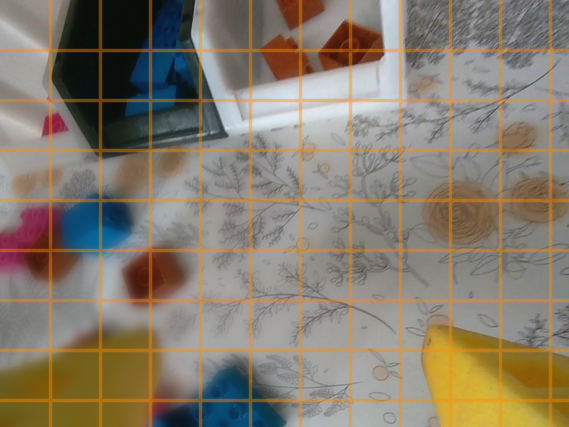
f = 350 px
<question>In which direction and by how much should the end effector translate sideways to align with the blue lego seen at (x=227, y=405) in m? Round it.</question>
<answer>left by 0.04 m</answer>
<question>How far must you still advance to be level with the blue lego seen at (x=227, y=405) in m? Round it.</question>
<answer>about 0.07 m</answer>
